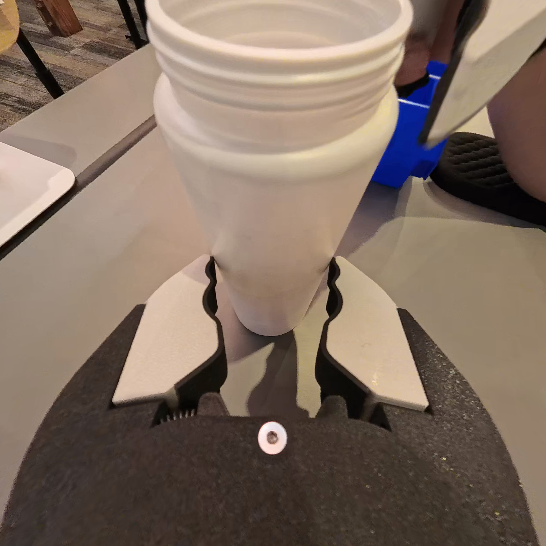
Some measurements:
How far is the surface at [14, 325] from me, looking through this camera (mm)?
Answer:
215
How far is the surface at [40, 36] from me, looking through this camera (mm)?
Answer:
2008
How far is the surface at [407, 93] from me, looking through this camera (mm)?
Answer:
165
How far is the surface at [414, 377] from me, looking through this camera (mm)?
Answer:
66
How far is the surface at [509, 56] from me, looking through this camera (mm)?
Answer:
67
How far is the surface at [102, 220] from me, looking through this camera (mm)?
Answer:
271
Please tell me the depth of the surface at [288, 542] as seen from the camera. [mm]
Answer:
37
